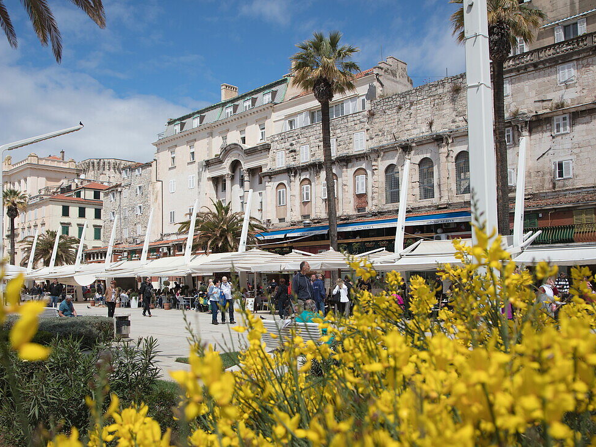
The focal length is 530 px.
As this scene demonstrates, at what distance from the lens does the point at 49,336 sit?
8463mm

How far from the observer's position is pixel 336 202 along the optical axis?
1274 inches

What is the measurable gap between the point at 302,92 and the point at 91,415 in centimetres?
3230

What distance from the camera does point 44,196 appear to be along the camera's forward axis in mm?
62746

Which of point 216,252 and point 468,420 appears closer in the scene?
point 468,420

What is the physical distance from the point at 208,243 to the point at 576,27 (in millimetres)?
22116

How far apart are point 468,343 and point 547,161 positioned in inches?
924

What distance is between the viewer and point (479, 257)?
197 cm

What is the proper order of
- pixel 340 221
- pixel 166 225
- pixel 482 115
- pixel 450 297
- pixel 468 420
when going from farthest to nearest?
1. pixel 166 225
2. pixel 340 221
3. pixel 482 115
4. pixel 450 297
5. pixel 468 420

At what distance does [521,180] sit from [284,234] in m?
19.3

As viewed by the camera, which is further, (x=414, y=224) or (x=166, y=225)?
(x=166, y=225)

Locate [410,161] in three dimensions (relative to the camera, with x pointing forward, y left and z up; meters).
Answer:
(28.23, -6.08, 3.36)

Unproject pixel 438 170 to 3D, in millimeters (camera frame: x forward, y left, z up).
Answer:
(27076, -7262, 2749)

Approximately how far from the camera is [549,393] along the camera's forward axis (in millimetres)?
1161

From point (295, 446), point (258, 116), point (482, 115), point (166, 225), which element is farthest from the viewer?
point (166, 225)

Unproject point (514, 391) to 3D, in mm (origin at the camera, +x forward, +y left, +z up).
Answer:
(1281, -532, -412)

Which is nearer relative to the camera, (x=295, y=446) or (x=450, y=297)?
(x=295, y=446)

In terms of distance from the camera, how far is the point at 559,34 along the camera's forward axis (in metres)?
25.9

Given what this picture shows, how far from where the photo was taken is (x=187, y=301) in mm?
28329

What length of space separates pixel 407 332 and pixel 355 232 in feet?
89.7

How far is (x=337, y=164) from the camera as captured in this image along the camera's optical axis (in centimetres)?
3210

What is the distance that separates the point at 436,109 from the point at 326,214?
30.1ft

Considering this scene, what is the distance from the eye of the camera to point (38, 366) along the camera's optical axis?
6.33m
